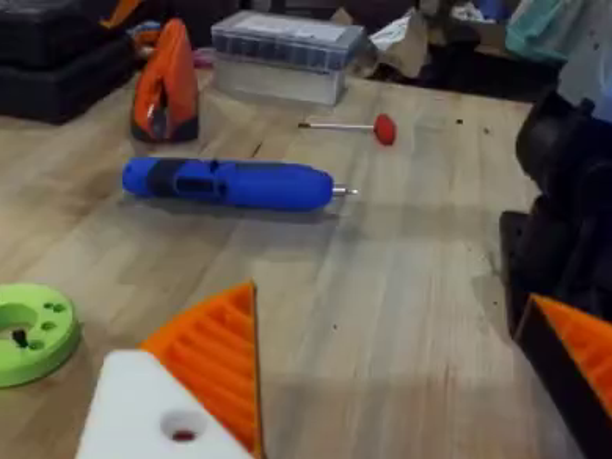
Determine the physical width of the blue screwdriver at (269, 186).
1.6 in
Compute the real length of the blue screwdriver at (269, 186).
9.1 in
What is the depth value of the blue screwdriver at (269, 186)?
21.2 in
